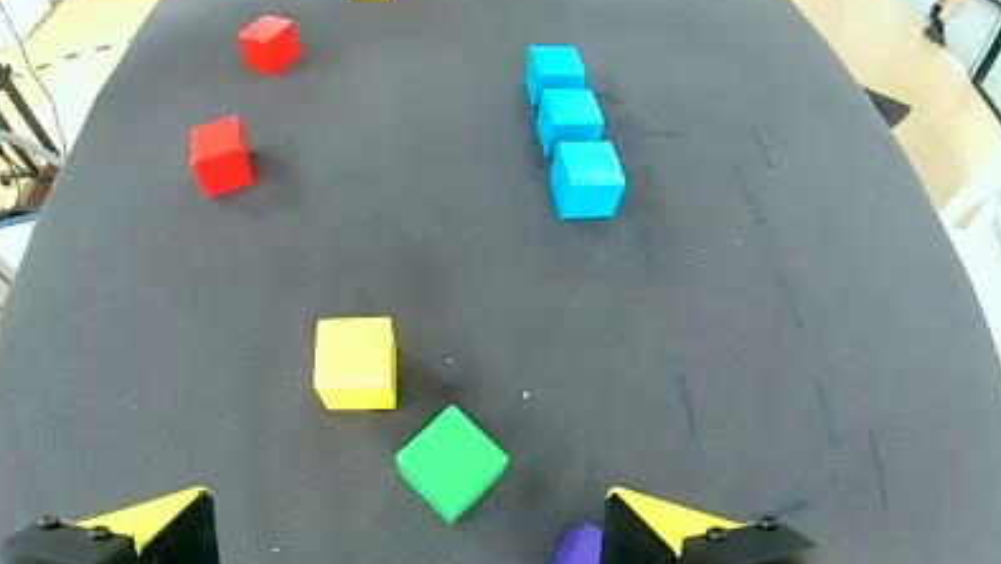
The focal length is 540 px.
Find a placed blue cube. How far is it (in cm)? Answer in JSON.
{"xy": [555, 67], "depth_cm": 29.5}
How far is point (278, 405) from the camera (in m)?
0.231
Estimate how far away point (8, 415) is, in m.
0.229
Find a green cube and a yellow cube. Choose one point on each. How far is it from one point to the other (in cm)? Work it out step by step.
Green cube: pixel (453, 461), depth: about 18.7 cm
Yellow cube: pixel (351, 346), depth: about 21.0 cm
Offset across the image: about 5.6 cm
Depth offset = 21.0 - 18.7 = 2.3 cm
Distance = sqrt(offset across the image^2 + depth offset^2) = sqrt(5.6^2 + 2.3^2) = 6.1 cm
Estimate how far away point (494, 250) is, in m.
0.267
